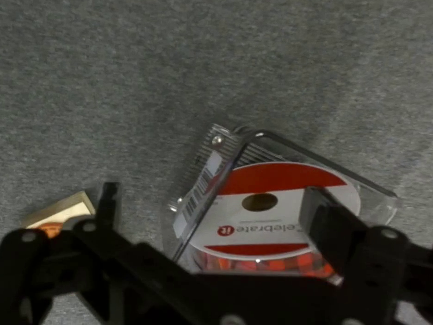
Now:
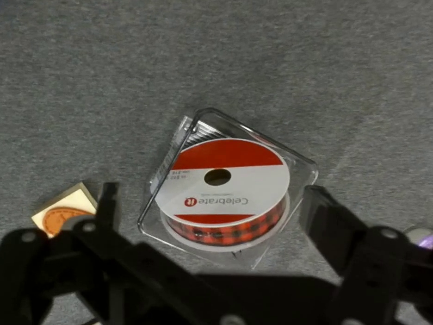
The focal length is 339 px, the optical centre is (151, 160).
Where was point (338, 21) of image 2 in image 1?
[429, 22]
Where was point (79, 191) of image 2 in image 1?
[81, 204]
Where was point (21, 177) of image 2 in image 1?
[6, 178]
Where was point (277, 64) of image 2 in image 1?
[346, 68]
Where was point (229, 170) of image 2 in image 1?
moved
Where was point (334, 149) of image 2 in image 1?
[389, 177]
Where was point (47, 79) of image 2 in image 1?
[53, 54]
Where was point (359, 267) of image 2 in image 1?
on the gripper
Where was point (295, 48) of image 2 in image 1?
[372, 50]
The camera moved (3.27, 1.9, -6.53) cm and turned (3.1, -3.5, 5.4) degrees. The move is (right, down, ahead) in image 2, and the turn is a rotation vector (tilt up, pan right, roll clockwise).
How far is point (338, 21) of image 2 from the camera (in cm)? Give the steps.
In image 1: (429, 22)
Lens distortion: small
Corrected for the turn = (429, 22) rotated by (-3.1, 3.5, -5.4) degrees = (444, 9)
Parallax in x = 444 − 338 = 106 px
Pixels from centre = 444 − 151 = 293 px
Depth = (focal length × move right − pixels from centre × move ahead) / parallax = (339 × 3.27 − 293 × (-6.53)) / 106 = (1108.53 − (-1913.29)) / 106 = 3021.82 / 106 = 28.5 cm
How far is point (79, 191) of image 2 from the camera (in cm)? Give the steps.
In image 1: (81, 204)
Lens distortion: small
Corrected for the turn = (81, 204) rotated by (-3.1, 3.5, -5.4) degrees = (107, 228)
Parallax in y = 228 − 191 = 37 px
Pixels from centre = 228 − 160 = 68 px
Depth = (focal length × move down − pixels from centre × move ahead) / parallax = (339 × 1.9 − 68 × (-6.53)) / 37 = (644.1 − (-444.04)) / 37 = 1088.14 / 37 = 29.4 cm
